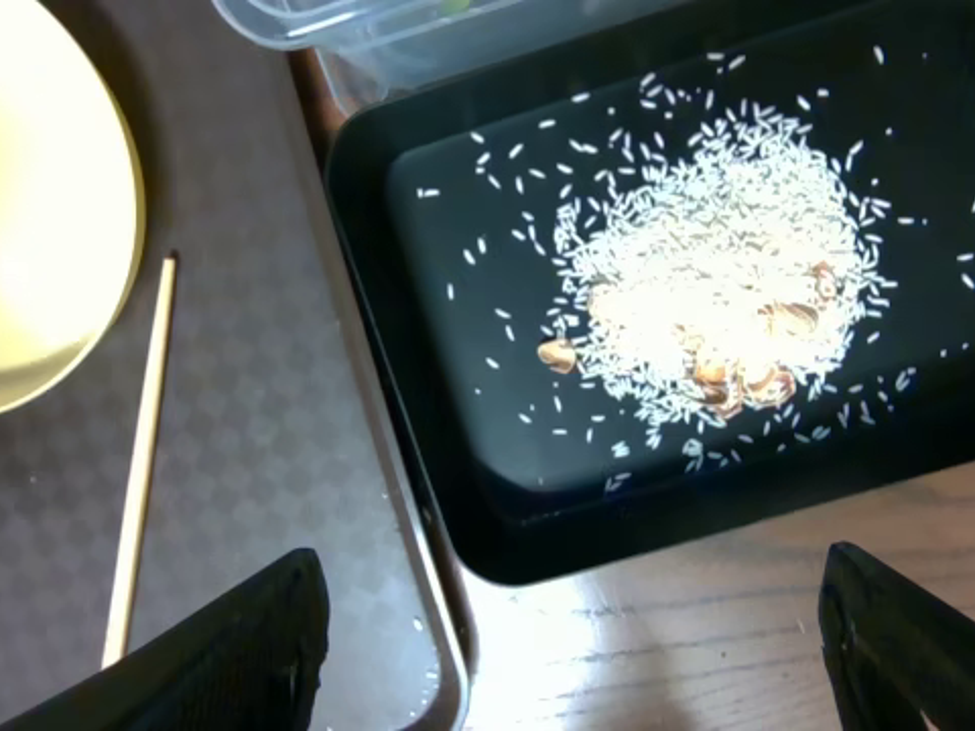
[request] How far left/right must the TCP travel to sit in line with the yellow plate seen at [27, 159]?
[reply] left 22.1cm
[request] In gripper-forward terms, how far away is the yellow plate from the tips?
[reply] 20.6cm
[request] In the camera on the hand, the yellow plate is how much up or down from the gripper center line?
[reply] up 3.6cm
